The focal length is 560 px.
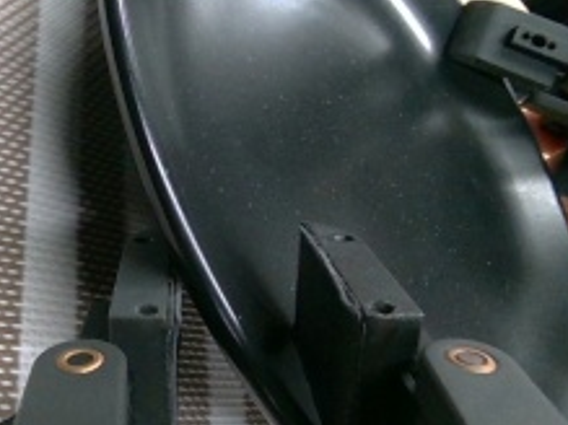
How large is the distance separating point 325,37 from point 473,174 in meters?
0.08

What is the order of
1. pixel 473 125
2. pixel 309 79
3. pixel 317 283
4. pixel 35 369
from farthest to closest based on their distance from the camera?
pixel 473 125 → pixel 309 79 → pixel 317 283 → pixel 35 369

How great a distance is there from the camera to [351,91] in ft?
0.65

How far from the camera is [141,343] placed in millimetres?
73

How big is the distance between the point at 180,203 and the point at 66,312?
4.0 centimetres

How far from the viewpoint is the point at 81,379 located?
0.207ft

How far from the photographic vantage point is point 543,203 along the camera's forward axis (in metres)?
0.23

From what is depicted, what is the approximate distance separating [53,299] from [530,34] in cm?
20.3

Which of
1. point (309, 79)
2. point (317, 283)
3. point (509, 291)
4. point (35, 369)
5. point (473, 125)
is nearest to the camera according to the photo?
point (35, 369)

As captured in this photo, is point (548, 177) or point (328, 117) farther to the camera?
point (548, 177)

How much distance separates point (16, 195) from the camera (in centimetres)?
10.0

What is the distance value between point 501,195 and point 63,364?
0.20m

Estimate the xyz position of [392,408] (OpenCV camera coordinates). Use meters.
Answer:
(0.014, 0.027, 0.079)

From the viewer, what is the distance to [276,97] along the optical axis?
0.17 meters

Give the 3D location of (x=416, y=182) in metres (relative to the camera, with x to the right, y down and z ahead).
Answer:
(0.044, -0.010, 0.202)

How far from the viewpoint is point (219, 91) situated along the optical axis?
138mm

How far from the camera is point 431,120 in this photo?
0.731 feet

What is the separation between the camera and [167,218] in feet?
0.26

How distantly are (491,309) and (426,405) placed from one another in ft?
0.45

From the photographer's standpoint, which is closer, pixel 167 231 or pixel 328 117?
pixel 167 231

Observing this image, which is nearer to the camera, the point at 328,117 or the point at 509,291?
the point at 328,117

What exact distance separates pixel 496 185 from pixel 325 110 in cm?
8.2

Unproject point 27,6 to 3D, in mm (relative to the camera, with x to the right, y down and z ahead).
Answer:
(-55, -44, 115)
